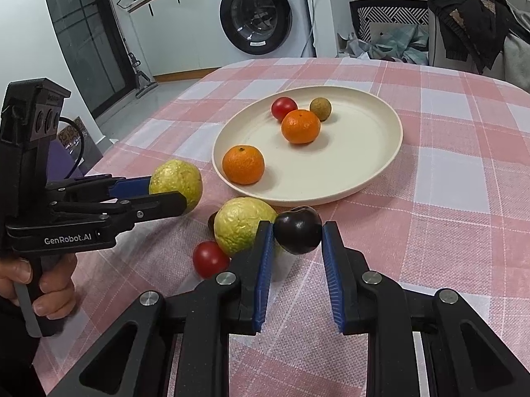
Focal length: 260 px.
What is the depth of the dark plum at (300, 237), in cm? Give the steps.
Real size ≈ 2.3 cm
Edge pixels: (291, 209), (305, 253)
Size in the image = sqrt((305 - 291)^2 + (253 - 209)^2) = 46 px
Depth = focal length * real size / size in the image = 260 * 2.3 / 46 = 13.0 cm
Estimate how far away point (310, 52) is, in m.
1.345
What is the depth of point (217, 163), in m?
0.239
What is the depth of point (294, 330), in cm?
14.0
